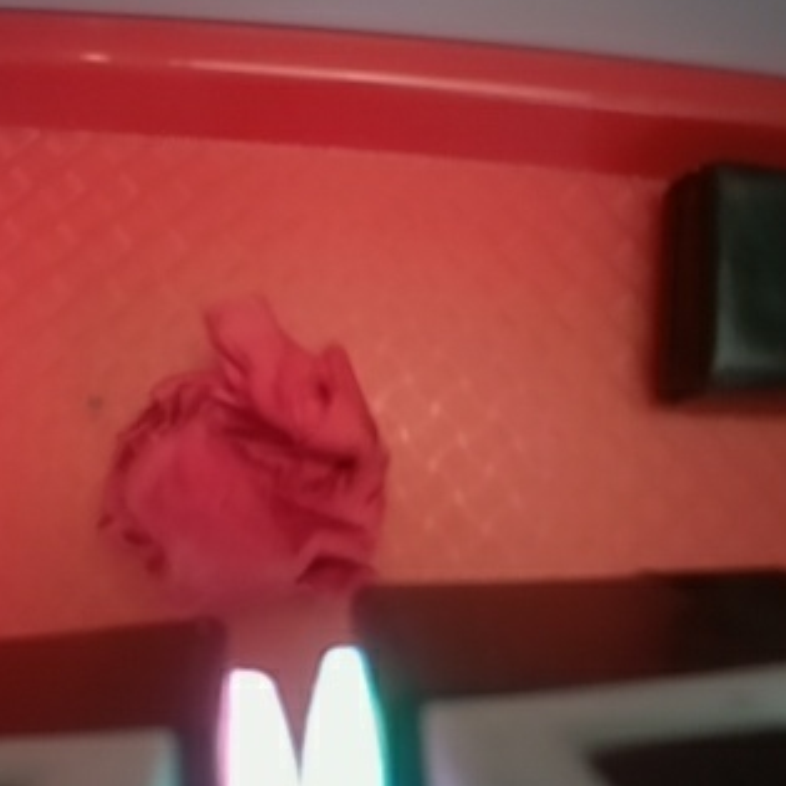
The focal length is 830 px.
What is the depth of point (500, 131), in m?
0.17
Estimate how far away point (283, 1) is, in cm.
16.4
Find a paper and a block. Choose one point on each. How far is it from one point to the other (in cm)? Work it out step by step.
Paper: pixel (248, 477), depth ≈ 16.7 cm
Block: pixel (784, 283), depth ≈ 15.5 cm
Offset in the image plane ≈ 11.1 cm
Depth offset = 16.7 - 15.5 = 1.2 cm
Distance = √(offset in the image plane² + depth offset²) = √(11.1² + 1.2²) = 11.2 cm
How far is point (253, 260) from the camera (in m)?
0.18
